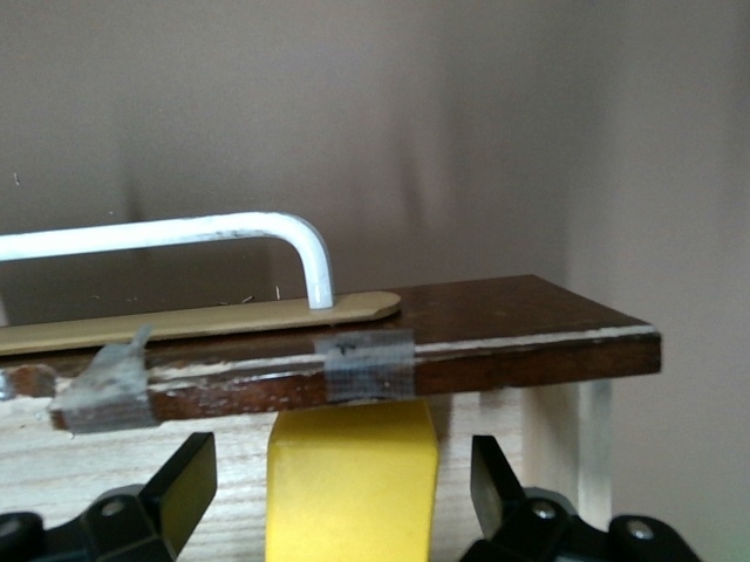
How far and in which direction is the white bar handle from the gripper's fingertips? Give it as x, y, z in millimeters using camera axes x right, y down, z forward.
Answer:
(-14, -76, -29)
